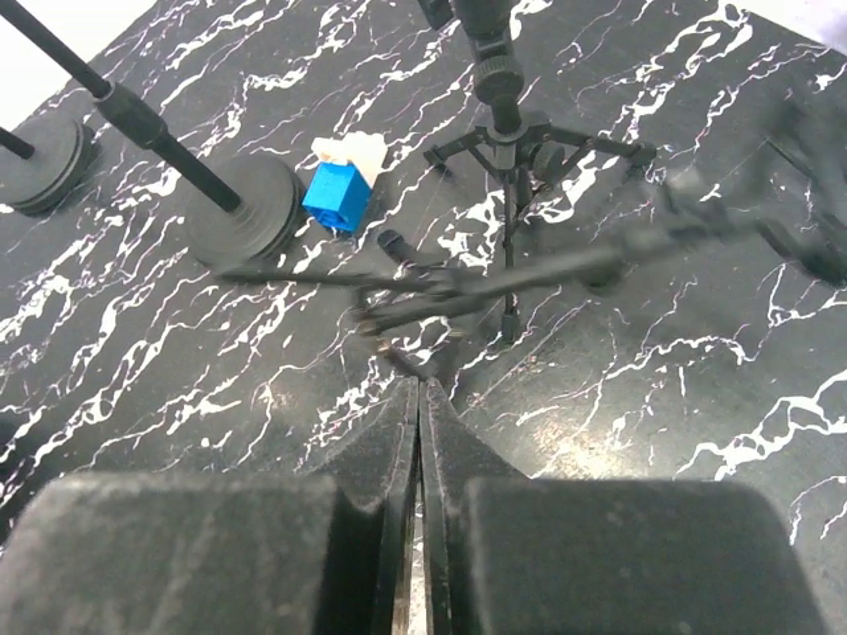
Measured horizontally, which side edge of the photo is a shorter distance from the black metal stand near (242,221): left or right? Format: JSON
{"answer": "left"}
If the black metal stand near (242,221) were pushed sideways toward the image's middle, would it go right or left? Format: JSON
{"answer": "right"}
